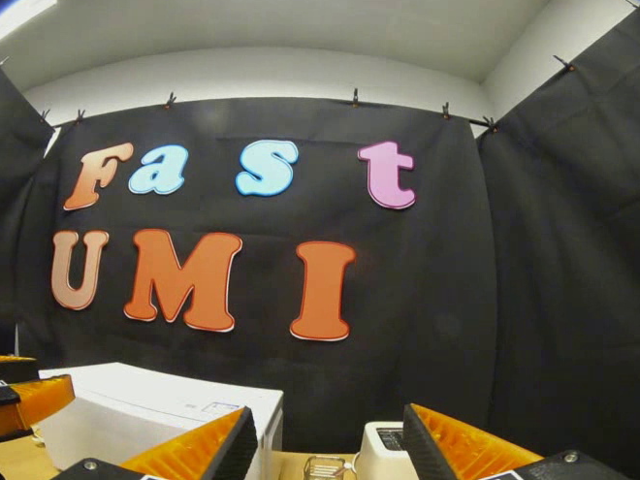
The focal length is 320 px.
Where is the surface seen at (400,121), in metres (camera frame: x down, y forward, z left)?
(-0.510, 1.059, -0.297)

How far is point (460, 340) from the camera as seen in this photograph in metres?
0.762

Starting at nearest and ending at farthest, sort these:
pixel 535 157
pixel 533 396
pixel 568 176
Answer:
1. pixel 533 396
2. pixel 568 176
3. pixel 535 157

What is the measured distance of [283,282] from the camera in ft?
2.667

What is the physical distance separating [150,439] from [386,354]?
0.625 meters

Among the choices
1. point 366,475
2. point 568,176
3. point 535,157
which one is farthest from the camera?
point 535,157

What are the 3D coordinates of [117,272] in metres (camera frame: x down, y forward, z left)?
(0.096, 0.801, 0.622)

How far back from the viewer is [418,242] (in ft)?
2.855

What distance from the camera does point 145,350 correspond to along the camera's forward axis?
0.731 meters

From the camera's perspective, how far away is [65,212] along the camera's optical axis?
0.872 meters

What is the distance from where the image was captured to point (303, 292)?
0.806 m

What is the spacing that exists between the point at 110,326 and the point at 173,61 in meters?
2.304

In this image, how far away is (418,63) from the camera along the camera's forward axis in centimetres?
205.4

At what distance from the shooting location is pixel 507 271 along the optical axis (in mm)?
811

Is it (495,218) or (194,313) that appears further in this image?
(495,218)

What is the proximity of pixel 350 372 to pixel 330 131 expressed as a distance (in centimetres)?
86.1

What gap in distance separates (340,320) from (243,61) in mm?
2190

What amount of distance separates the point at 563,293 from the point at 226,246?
91.5 centimetres

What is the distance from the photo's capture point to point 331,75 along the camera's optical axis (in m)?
1.913

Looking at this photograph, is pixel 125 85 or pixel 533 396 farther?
pixel 125 85

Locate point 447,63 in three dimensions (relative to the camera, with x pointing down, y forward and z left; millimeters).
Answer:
(-1663, 1972, -1002)

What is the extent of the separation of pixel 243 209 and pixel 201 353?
47.3cm

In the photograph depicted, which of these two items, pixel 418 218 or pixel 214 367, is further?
pixel 418 218
